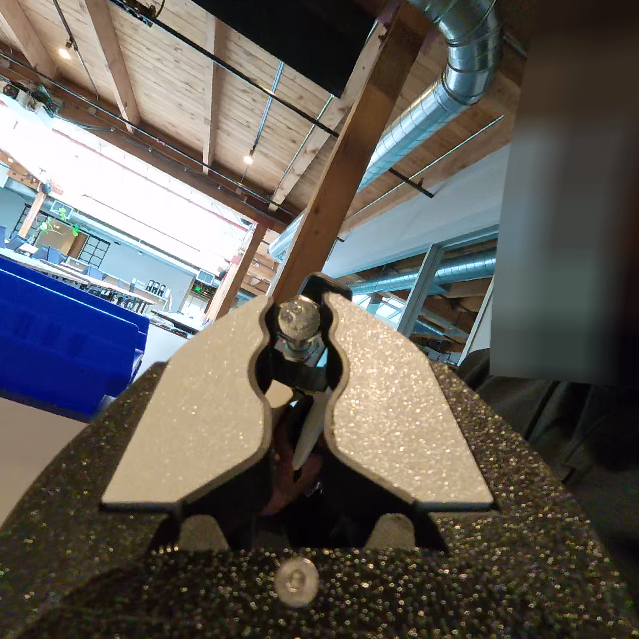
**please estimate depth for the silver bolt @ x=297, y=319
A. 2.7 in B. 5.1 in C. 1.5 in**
B. 5.1 in

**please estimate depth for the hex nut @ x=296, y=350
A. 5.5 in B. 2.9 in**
A. 5.5 in

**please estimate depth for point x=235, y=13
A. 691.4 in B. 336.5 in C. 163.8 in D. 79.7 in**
D. 79.7 in

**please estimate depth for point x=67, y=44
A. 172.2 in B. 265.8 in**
A. 172.2 in

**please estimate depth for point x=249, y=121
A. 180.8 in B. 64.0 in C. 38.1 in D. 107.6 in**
A. 180.8 in

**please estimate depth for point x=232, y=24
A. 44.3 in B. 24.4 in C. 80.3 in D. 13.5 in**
C. 80.3 in

